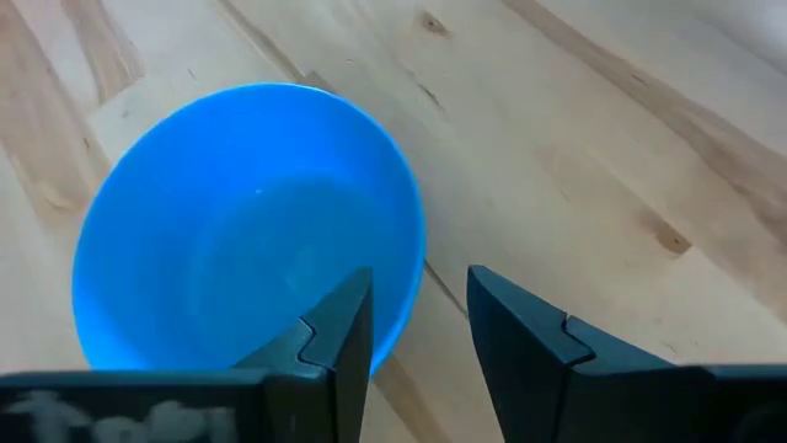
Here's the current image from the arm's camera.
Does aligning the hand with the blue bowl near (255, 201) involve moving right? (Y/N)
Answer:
N
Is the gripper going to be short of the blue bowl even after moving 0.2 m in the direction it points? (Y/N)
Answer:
N
